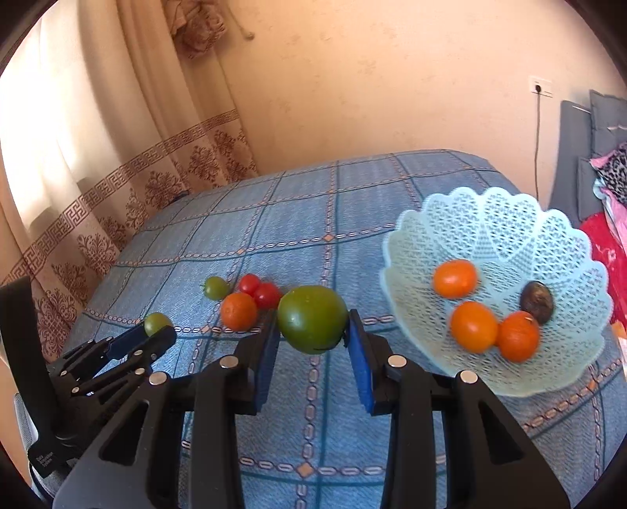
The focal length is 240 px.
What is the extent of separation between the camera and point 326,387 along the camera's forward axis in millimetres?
169

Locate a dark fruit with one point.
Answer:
(537, 301)

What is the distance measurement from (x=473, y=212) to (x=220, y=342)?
30.0cm

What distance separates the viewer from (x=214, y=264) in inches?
12.81

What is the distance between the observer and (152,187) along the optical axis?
0.60 metres

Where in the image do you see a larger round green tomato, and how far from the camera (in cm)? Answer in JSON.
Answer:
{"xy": [312, 318], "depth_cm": 10.3}

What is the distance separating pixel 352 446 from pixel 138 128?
806 mm

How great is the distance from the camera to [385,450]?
0.390ft

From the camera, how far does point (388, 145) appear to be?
967 mm

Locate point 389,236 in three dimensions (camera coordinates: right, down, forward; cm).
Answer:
(6.6, -1.7, 19.3)

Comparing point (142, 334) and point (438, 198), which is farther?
point (438, 198)

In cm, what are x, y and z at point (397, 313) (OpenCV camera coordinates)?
(5.5, 3.5, 14.2)

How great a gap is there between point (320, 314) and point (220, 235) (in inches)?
12.49

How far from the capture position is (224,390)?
6.2 cm

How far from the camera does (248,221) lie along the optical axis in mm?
387

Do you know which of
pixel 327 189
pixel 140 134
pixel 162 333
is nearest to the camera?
pixel 162 333

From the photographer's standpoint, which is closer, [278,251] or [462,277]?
[462,277]

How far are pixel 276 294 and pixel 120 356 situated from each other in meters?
0.17

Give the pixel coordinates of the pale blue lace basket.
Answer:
(509, 226)

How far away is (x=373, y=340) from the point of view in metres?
0.09
